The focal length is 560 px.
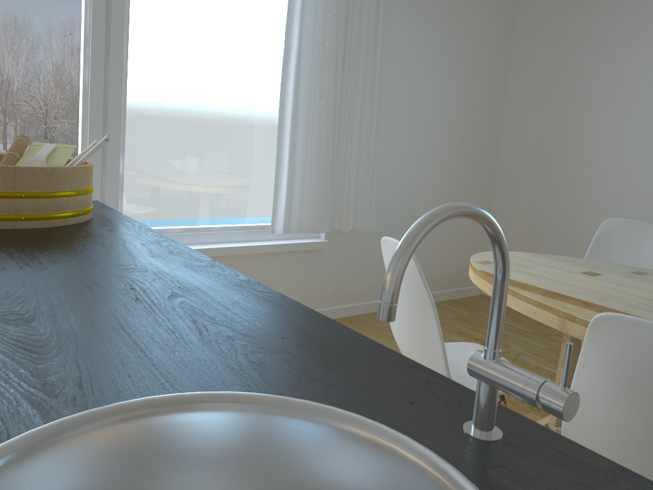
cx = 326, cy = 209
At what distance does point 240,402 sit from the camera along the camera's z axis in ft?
1.77

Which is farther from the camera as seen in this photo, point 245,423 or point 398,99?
point 398,99

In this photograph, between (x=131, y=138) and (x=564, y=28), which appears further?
(x=564, y=28)

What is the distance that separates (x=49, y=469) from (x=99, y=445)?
43 mm

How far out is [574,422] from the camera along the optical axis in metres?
1.33

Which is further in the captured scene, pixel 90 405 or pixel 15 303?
pixel 15 303

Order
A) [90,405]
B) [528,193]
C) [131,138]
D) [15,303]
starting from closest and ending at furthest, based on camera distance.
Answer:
1. [90,405]
2. [15,303]
3. [131,138]
4. [528,193]

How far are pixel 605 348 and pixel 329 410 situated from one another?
892 millimetres

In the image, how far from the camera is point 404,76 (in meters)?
3.83

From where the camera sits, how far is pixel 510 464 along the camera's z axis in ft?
1.55

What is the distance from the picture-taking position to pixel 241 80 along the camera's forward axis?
3208mm

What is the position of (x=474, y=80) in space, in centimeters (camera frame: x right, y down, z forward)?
(112, -97, 426)

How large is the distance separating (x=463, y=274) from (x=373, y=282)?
38.5 inches

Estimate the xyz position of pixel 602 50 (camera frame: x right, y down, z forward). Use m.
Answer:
(1.90, -1.10, 3.89)

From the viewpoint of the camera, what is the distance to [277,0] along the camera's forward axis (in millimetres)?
3269

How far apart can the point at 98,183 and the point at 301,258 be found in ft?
4.27

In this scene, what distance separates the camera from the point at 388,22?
3.67 metres

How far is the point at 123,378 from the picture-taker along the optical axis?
1.86 feet

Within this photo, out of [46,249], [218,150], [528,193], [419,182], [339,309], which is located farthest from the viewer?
[528,193]

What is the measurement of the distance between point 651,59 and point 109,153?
11.0 ft

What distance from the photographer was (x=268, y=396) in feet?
1.79

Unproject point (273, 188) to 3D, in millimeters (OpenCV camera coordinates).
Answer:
(-322, -127, 3450)

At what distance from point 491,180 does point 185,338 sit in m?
4.18
